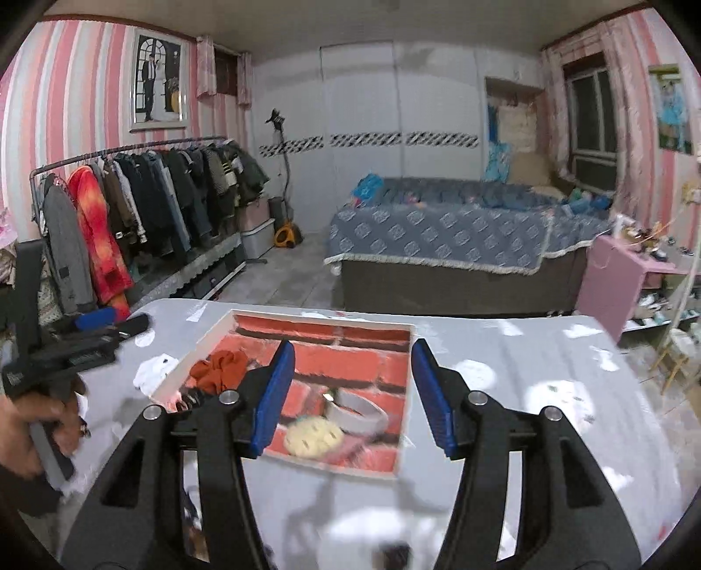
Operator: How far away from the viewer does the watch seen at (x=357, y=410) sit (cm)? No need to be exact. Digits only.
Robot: 25
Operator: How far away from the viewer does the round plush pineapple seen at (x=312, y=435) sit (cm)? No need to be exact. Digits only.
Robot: 23
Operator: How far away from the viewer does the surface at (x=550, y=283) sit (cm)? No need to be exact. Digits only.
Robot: 135
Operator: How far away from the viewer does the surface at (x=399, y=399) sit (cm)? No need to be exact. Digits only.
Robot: 31
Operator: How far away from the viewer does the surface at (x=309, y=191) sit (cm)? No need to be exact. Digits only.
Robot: 337
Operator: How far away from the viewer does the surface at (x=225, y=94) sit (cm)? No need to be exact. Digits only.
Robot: 247
